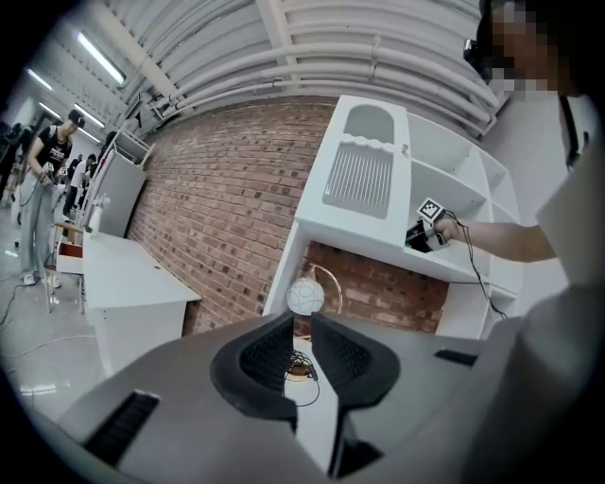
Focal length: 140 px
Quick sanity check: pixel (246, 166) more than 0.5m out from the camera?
yes
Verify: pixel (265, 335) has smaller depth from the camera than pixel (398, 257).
yes
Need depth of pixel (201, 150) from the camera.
1.057m
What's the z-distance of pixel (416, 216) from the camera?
0.564m
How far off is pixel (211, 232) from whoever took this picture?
0.828m
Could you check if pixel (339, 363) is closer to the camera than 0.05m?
no
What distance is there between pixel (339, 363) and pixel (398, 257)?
0.448m
